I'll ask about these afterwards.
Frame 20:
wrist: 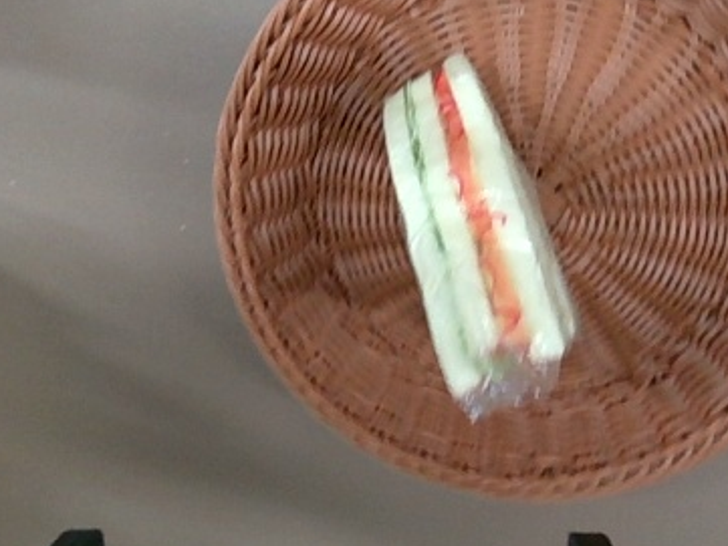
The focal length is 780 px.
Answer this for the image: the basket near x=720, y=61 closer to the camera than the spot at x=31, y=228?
yes
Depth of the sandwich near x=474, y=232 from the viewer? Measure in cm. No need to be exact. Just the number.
32
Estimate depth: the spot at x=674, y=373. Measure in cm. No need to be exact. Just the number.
39
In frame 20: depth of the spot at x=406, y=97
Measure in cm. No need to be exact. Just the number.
36
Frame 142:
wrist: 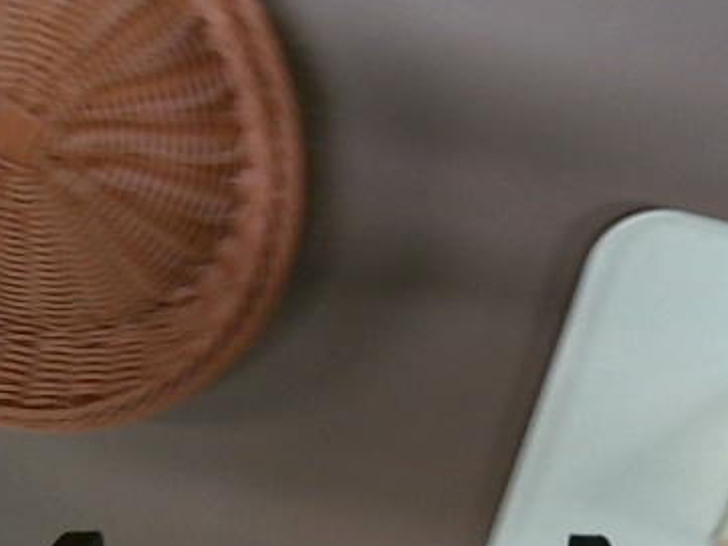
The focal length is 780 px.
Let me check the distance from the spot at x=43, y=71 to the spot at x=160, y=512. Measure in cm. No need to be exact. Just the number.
27
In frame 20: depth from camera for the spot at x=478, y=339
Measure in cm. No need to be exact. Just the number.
30
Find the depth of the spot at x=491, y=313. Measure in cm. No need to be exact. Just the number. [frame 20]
30
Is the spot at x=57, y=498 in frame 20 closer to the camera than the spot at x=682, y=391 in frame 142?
no
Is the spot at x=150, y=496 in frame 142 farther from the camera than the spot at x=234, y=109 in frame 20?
yes
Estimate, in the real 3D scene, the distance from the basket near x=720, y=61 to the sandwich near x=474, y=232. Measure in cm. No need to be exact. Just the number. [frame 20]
14
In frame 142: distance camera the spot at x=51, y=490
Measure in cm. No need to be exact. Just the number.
50
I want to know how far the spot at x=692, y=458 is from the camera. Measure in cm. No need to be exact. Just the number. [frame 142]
43
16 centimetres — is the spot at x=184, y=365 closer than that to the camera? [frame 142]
no
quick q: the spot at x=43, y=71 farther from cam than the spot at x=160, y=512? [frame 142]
no
